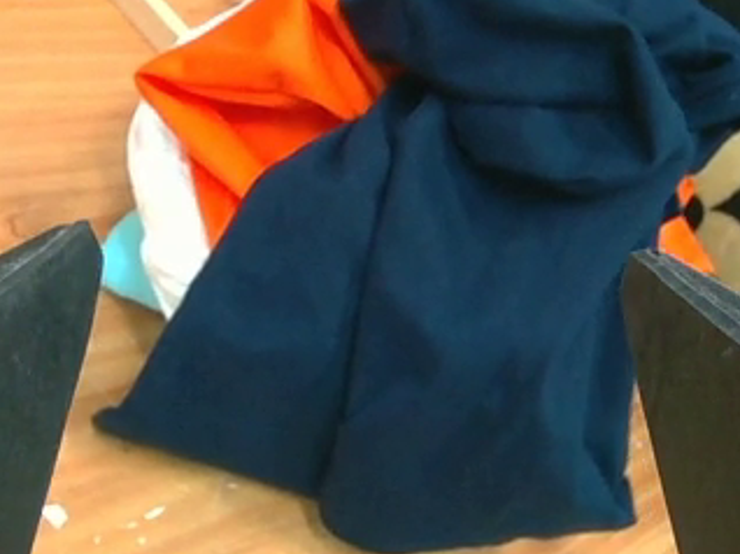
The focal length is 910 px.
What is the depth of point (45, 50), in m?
0.545
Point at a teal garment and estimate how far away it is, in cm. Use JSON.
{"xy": [124, 275], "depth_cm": 42.1}
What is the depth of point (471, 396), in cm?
33.3
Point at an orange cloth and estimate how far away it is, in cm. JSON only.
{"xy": [280, 73], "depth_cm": 38.7}
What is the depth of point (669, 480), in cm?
12.7
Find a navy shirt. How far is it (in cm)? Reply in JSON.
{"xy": [392, 345], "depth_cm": 34.5}
